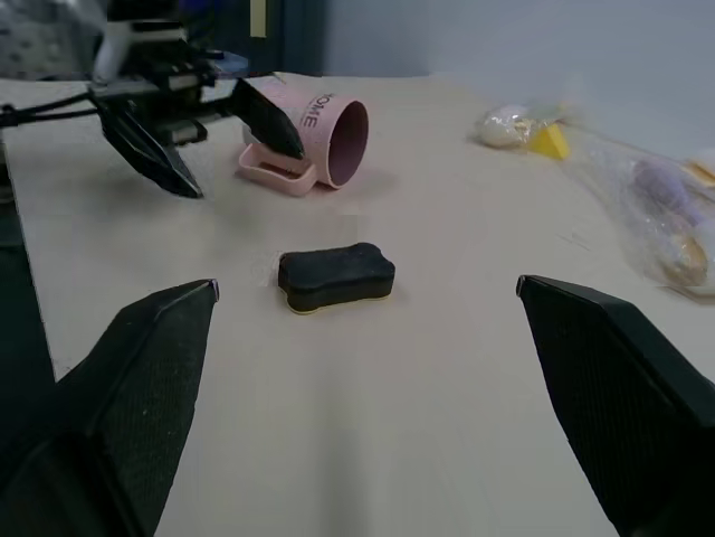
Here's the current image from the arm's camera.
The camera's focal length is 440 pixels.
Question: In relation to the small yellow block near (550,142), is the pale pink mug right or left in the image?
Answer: left

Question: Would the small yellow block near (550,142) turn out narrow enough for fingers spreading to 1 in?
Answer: No

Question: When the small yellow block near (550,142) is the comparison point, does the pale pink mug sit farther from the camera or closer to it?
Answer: closer

